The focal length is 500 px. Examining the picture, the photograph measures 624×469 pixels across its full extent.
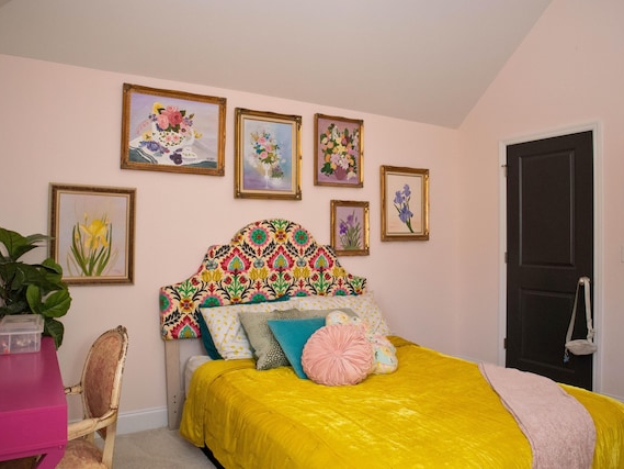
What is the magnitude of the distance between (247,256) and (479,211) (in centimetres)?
217

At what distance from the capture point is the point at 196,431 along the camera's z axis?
2.69 metres

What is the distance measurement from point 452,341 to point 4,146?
376 centimetres

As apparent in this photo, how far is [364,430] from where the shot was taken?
6.06ft

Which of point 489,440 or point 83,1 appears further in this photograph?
point 83,1

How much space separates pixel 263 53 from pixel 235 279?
4.88 feet

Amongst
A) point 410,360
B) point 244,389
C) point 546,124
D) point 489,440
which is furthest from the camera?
point 546,124

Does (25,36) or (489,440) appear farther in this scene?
(25,36)

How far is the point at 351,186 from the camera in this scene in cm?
392

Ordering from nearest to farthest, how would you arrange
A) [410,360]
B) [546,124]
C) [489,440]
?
[489,440] < [410,360] < [546,124]

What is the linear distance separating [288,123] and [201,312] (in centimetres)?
148

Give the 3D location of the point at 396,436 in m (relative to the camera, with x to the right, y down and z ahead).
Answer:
(0.30, 0.72, 1.78)

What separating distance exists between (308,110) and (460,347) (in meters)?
2.52

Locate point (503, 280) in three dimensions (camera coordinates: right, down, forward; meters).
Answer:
(1.59, 0.38, 4.14)

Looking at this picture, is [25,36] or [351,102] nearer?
[25,36]

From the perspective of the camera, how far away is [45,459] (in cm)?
122

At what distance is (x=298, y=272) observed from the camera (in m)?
3.59

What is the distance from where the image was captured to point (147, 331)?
3085mm

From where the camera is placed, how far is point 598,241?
3468 mm

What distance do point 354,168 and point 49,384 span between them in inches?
114

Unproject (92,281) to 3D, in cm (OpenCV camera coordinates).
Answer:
(-129, 28, 290)

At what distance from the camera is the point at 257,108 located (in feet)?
11.5

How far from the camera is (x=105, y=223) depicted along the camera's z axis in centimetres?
296
